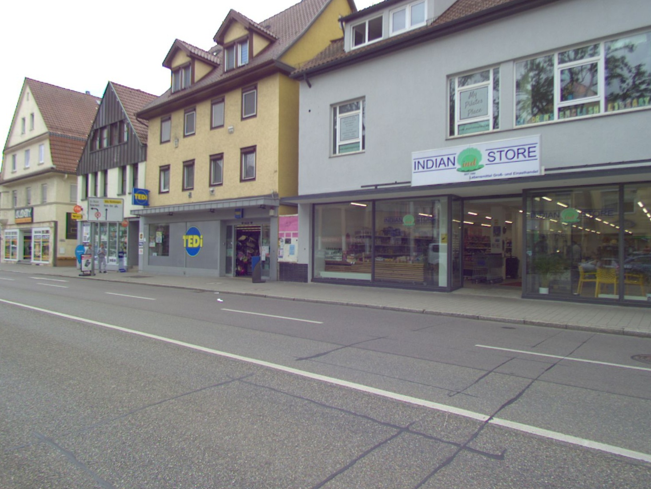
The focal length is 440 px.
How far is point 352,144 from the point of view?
1610cm

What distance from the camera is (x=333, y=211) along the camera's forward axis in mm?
18312

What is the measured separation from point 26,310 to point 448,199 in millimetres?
11908

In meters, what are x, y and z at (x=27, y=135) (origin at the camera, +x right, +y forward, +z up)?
(-25.34, 36.07, 8.98)

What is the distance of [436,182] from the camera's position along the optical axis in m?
13.0

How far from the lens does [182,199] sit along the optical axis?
73.3 ft

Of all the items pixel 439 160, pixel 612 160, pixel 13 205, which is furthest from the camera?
pixel 13 205

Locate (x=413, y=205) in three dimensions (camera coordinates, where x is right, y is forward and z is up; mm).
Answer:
(3304, 16974, 1430)

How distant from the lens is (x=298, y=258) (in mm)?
17425

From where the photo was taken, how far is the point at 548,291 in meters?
12.5

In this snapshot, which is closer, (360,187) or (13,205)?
(360,187)

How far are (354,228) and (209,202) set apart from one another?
7.09m

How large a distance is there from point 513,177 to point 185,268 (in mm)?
16040

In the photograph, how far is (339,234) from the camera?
734 inches

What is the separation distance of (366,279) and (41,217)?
2993 centimetres

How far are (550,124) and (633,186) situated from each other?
294 centimetres

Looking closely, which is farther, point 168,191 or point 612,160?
point 168,191

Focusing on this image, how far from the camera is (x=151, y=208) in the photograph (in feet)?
79.1

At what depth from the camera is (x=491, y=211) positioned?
69.7ft

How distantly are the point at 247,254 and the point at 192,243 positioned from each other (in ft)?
14.0

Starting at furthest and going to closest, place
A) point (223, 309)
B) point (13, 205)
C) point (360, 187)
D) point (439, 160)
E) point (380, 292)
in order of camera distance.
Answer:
1. point (13, 205)
2. point (360, 187)
3. point (380, 292)
4. point (439, 160)
5. point (223, 309)

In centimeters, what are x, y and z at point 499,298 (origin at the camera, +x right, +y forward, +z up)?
(477, 1255, -145)

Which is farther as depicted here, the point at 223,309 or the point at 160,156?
the point at 160,156
